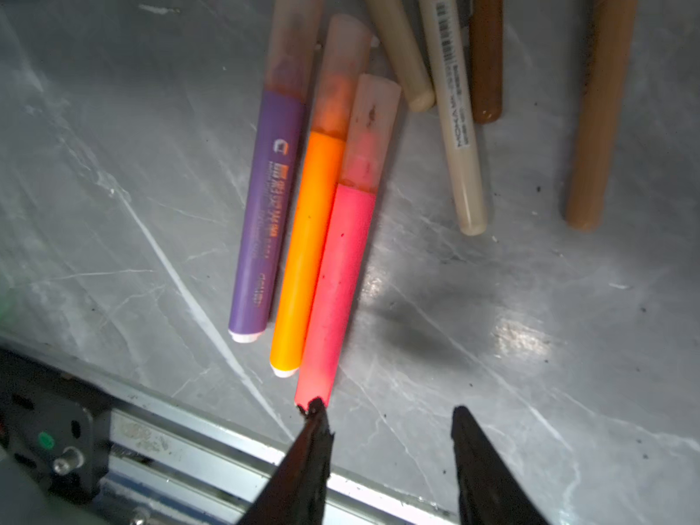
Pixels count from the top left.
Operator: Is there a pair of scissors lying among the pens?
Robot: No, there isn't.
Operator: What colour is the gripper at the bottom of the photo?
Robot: The gripper is black.
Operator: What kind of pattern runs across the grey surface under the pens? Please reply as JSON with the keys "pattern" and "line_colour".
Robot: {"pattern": "marble-like veins", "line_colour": "white"}
Operator: how far is it the translucent pen cap located at (x=374, y=131) to the point at (x=537, y=166)
Robot: about 6.0 centimeters
